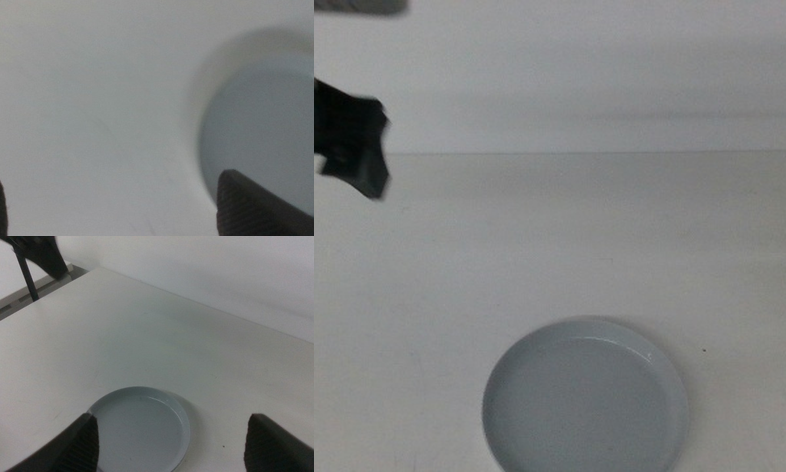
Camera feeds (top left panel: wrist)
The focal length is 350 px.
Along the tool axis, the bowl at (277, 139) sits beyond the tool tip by twenty-two centimetres.
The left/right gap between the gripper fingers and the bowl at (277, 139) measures seventeen centimetres right.
